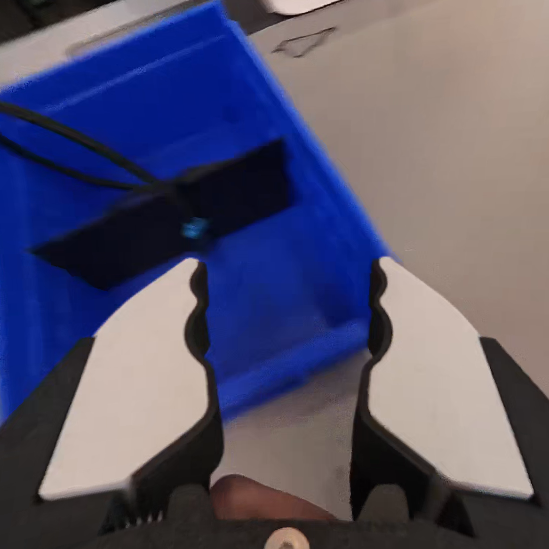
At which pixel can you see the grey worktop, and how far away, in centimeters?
(526, 229), 28.6 centimeters

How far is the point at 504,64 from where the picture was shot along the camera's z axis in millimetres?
367

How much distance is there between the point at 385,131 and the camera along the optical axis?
36.0cm

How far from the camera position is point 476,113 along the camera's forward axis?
13.67 inches

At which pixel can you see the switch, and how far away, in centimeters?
[164, 224], 29.6 centimeters

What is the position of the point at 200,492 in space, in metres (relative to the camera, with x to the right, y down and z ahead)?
(-0.011, 0.034, 0.058)

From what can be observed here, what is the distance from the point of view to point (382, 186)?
332 mm

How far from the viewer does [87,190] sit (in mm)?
398

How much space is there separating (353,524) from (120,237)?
0.904ft

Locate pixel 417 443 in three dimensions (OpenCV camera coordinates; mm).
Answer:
(26, 30, 64)

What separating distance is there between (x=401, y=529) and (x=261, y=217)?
11.75 inches

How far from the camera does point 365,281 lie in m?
0.23

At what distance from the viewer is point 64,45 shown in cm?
53.7

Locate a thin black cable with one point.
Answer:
(61, 136)

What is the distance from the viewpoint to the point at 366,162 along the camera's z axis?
1.139 ft
